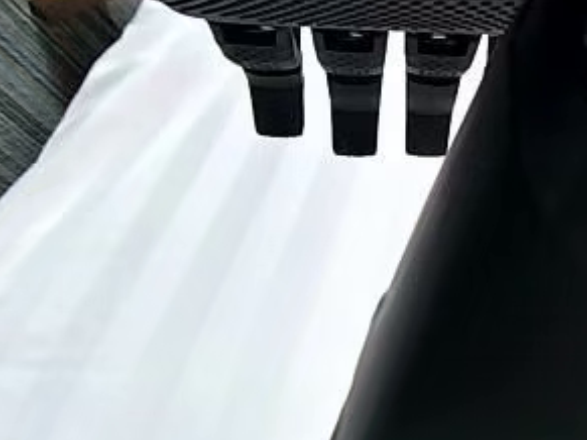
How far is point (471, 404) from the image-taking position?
2.65 inches

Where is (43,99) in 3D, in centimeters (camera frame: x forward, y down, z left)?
(89.5, -16.7, 33.1)

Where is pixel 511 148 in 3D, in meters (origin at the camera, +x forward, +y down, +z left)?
(0.058, -0.007, -0.021)

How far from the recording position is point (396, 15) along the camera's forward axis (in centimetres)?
9.8

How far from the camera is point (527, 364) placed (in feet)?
0.206

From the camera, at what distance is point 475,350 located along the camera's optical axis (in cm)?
6.4

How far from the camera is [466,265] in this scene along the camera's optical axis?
2.46 inches

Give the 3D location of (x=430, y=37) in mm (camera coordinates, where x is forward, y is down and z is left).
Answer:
(144, -45, -33)

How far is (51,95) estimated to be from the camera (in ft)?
2.957

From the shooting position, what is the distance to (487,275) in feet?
0.201

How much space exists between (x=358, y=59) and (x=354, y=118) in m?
0.031

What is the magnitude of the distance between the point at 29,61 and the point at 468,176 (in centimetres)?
92.4

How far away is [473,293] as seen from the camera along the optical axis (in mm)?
63

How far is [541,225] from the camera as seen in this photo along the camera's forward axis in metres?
0.057
